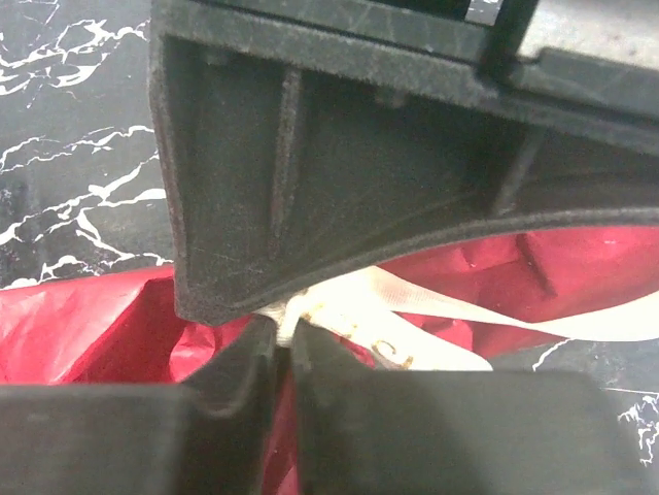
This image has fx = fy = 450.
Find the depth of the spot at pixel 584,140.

7.0 cm

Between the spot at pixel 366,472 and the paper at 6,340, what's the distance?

14.2 cm

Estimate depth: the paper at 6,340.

12.8 cm

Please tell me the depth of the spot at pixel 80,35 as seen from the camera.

28.5 cm

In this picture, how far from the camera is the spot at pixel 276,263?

10.0 cm

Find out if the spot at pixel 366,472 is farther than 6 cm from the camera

No

